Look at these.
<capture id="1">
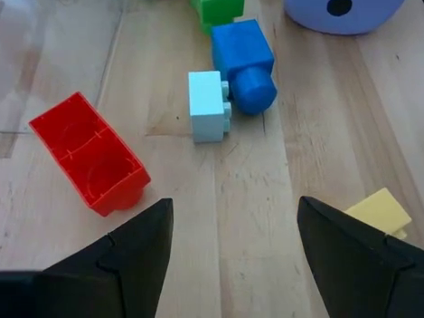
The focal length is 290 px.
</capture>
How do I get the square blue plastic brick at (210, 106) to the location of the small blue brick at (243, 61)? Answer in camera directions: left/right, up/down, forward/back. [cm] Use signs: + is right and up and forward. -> [2, 3, 2]
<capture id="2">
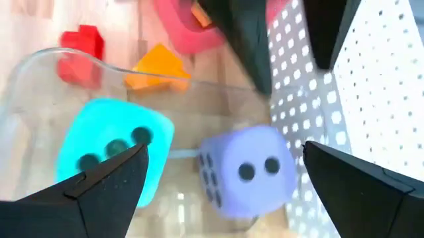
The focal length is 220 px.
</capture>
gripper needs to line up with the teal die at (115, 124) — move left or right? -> left
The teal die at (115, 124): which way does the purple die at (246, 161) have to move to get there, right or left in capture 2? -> left
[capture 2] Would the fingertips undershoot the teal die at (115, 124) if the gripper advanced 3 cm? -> yes
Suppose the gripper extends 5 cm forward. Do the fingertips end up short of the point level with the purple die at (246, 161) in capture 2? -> yes
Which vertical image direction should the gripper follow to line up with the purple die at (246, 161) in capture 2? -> down
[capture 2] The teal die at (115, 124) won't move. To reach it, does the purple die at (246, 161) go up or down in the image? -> up
